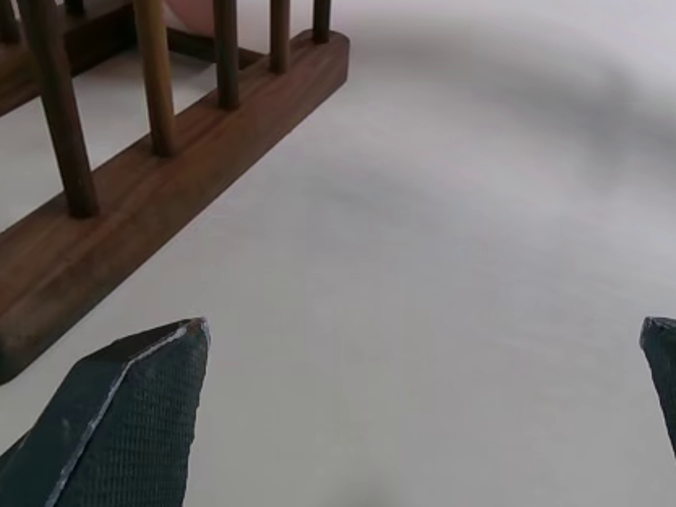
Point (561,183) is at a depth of 24.6 centimeters.
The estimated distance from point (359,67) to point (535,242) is 14.1 centimeters.
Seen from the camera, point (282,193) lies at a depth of 22.6 centimeters.
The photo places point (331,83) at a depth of 28.4 centimeters.
